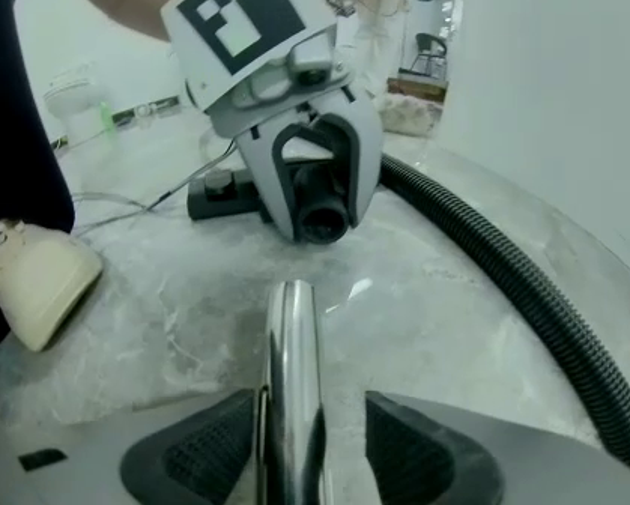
In the comparison between the wand at pixel [289, 405] and the spot at pixel [336, 114], the closer to the camera is the wand at pixel [289, 405].
The distance from the camera to the spot at pixel [209, 429] comes out to 6 cm.
Measured in 3D, the distance from the spot at pixel [324, 149] to the wand at pixel [289, 405] is 45 cm.
Relative to the spot at pixel [448, 388], the spot at pixel [450, 269] is further back by 8 cm.
Looking through the camera, the spot at pixel [290, 334] is about 11 cm away.
As the crow flies, the spot at pixel [448, 388] to the spot at pixel [290, 334] is 11 cm.
